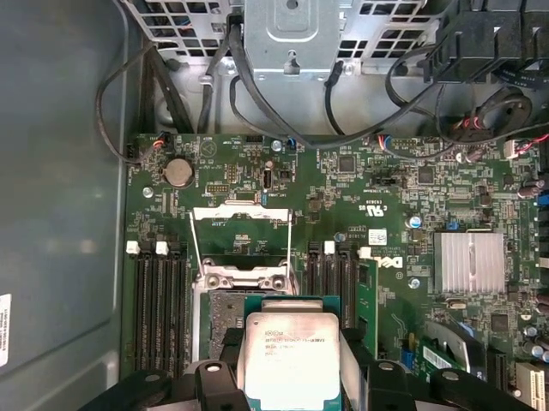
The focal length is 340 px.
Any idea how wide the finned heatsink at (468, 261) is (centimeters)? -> Approx. 5 cm
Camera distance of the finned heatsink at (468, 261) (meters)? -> Approx. 0.23 m
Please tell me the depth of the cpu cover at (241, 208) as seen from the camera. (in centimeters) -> Approx. 25 cm
